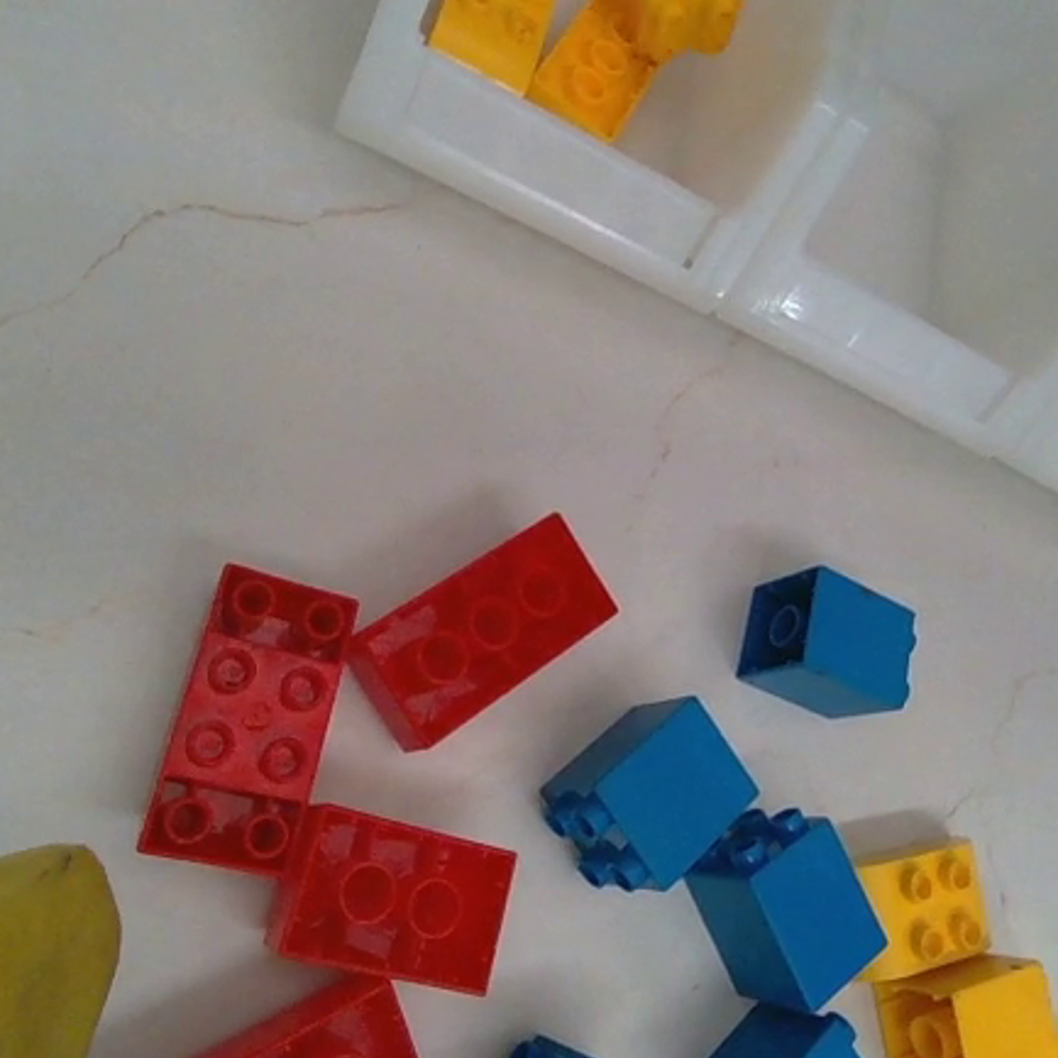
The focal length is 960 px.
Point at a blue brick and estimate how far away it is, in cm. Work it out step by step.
Pixel: (827, 646)
Edges: (751, 610), (908, 678)
Span in the image = √((908 − 751)² + (678 − 610)²) = 171 px
Physical span ≈ 5.0 cm
Distance from the camera = focal length × physical span / span in the image = 960 × 5.0 / 171 = 28.1 cm
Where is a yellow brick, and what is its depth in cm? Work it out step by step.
Pixel: (924, 893)
Edges: (907, 852), (927, 970)
Span in the image = √((927 − 907)² + (970 − 852)²) = 120 px
Physical span ≈ 3.3 cm
Distance from the camera = focal length × physical span / span in the image = 960 × 3.3 / 120 = 26.4 cm
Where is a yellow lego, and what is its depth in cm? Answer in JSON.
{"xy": [494, 18], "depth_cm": 28.9}
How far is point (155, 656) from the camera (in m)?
0.22
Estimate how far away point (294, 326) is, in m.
0.26
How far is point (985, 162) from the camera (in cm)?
37.9
